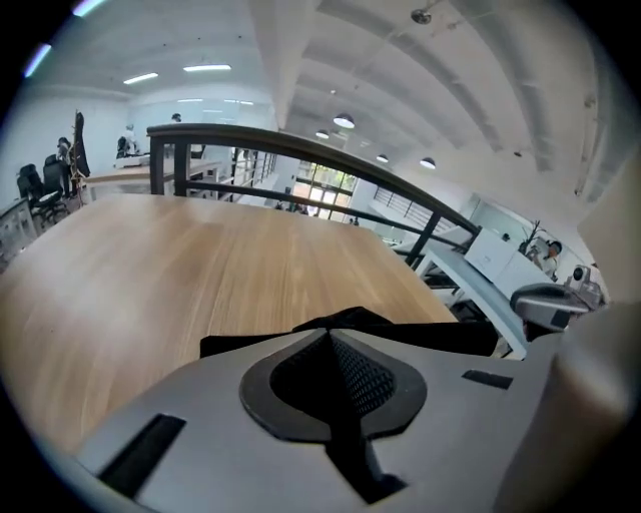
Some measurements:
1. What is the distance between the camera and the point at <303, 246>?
The camera is 0.366 m from the point at <303, 246>.
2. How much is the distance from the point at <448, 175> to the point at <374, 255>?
Just about 6.227 m.
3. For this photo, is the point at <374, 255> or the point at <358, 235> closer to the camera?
The point at <374, 255> is closer to the camera.
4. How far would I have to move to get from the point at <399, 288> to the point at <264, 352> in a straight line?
Approximately 0.334 m.
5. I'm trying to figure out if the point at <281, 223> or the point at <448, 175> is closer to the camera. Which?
The point at <281, 223> is closer.
